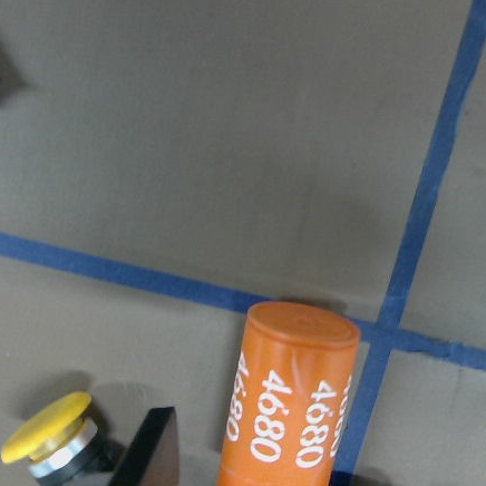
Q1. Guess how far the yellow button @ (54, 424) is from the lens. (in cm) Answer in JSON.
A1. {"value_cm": 19.6}

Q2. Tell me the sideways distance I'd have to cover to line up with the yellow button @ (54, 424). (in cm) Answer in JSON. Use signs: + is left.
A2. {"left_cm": 10.2}

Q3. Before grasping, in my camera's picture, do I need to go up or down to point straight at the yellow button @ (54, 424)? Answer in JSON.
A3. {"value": "down"}

